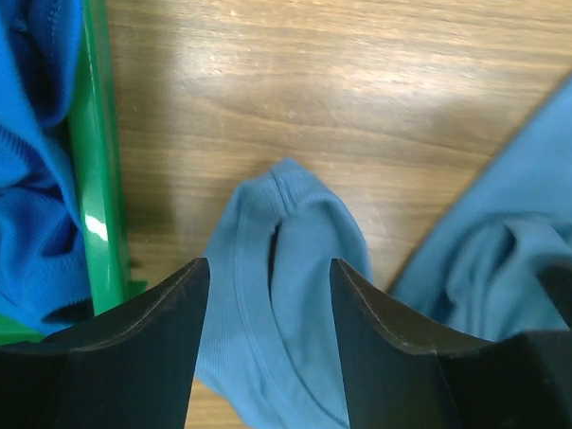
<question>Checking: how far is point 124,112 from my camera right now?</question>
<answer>184 millimeters</answer>
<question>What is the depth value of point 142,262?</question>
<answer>207 millimeters</answer>
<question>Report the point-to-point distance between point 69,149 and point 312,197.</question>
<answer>96 millimeters</answer>
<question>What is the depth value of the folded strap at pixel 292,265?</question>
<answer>194 millimeters</answer>
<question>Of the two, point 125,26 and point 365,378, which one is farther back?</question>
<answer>point 125,26</answer>
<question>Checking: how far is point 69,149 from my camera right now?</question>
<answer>127 millimeters</answer>
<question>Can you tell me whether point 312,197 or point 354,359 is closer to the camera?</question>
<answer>point 354,359</answer>
